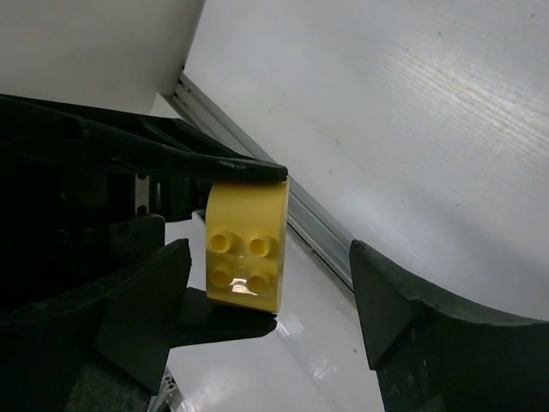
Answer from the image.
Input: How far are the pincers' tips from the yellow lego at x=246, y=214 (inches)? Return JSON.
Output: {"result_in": 0.8}
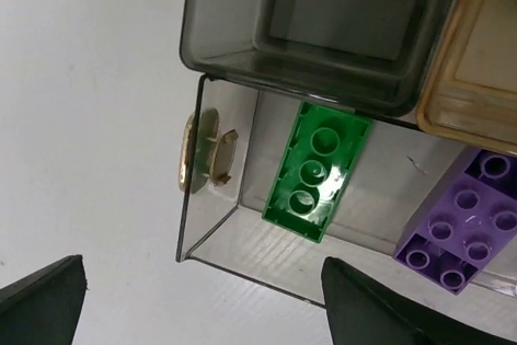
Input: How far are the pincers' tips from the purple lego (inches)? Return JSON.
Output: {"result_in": 4.5}
